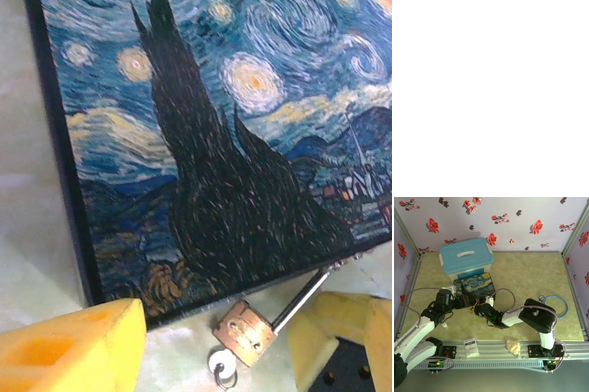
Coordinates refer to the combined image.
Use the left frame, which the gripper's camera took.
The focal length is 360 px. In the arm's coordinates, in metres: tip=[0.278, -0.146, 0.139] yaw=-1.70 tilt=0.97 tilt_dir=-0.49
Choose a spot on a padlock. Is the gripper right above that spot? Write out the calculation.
Padlock: at (245, 332)
Where the gripper would land: (199, 300)
Error right in the picture ≈ 0.055 m
Error up in the picture ≈ -0.013 m
Picture right, in the arm's axes = (cos(yaw), sin(yaw)) = (cos(-1.70), sin(-1.70)) = (-0.129, -0.992)
Picture up, in the arm's axes = (-sin(yaw), cos(yaw)) = (0.992, -0.129)
Move = error right × picture right + error up × picture up = 0.055 × (-0.129, -0.992) + (-0.013) × (0.992, -0.129) = (-0.020, -0.053) m
Target = tip + move = (0.278, -0.146) + (-0.020, -0.053) = (0.258, -0.199) m
Length of the move = √((-0.020)² + (-0.053)²) = 0.057 m
Lined up (within 0.02 m)? 0.057 ≥ 0.02, so no
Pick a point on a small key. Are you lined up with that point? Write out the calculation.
Small key: at (223, 367)
Where the gripper would land: (199, 300)
Error right in the picture ≈ 0.047 m
Error up in the picture ≈ -0.032 m
Picture right, in the arm's axes = (cos(yaw), sin(yaw)) = (cos(-1.70), sin(-1.70)) = (-0.129, -0.992)
Picture up, in the arm's axes = (-sin(yaw), cos(yaw)) = (0.992, -0.129)
Move = error right × picture right + error up × picture up = 0.047 × (-0.129, -0.992) + (-0.032) × (0.992, -0.129) = (-0.038, -0.042) m
Target = tip + move = (0.278, -0.146) + (-0.038, -0.042) = (0.240, -0.188) m
Length of the move = √((-0.038)² + (-0.042)²) = 0.057 m
Lined up (within 0.02 m)? 0.057 ≥ 0.02, so no
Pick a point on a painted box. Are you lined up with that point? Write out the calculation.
Painted box: at (233, 100)
Where the gripper would land: (199, 300)
Error right in the picture ≈ 0.009 m
Error up in the picture ≈ 0.088 m
Picture right, in the arm's axes = (cos(yaw), sin(yaw)) = (cos(-1.70), sin(-1.70)) = (-0.129, -0.992)
Picture up, in the arm's axes = (-sin(yaw), cos(yaw)) = (0.992, -0.129)
Move = error right × picture right + error up × picture up = 0.009 × (-0.129, -0.992) + 0.088 × (0.992, -0.129) = (0.086, -0.020) m
Target = tip + move = (0.278, -0.146) + (0.086, -0.020) = (0.364, -0.166) m
Length of the move = √(0.086² + (-0.020)²) = 0.088 m
Lined up (within 0.02 m)? 0.088 ≥ 0.02, so no
